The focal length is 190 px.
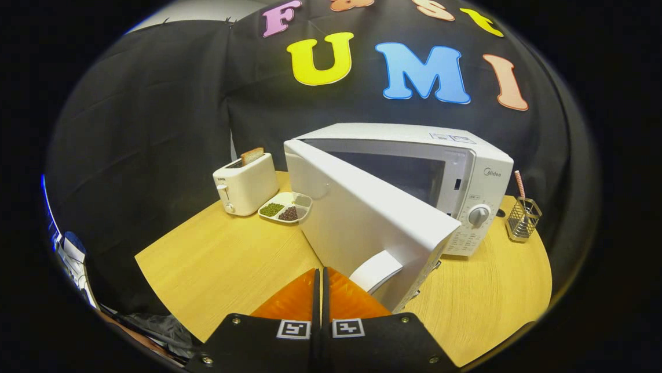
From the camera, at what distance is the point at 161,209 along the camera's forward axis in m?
0.62

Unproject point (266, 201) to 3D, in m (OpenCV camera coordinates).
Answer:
(-0.217, 0.057, 0.608)

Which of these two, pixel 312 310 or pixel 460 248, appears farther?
pixel 460 248

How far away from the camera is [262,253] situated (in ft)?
1.25

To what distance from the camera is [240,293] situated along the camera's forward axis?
0.27m

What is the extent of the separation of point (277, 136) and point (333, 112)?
1.038 ft

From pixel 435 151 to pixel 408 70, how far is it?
0.54 m

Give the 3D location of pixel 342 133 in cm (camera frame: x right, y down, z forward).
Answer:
(2.4, -12.1, 36.2)

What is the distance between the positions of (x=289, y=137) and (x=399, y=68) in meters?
0.60

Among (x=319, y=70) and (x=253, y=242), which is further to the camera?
(x=319, y=70)

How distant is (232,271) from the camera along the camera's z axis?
1.059 feet

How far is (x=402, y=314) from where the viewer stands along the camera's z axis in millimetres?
65

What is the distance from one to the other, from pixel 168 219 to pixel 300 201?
2.618 ft

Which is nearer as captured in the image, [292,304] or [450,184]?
[292,304]

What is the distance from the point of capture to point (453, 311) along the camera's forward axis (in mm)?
193

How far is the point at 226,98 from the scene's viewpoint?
861mm

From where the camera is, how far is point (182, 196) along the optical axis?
0.72 metres

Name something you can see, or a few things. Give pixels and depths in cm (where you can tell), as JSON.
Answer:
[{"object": "door handle", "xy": [376, 271]}, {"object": "round wooden table", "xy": [224, 263], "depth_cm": 34.5}, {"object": "white toaster", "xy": [245, 183], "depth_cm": 50.5}, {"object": "wire-mesh holder", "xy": [523, 217]}, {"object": "white microwave", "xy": [467, 170], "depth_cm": 23.4}]
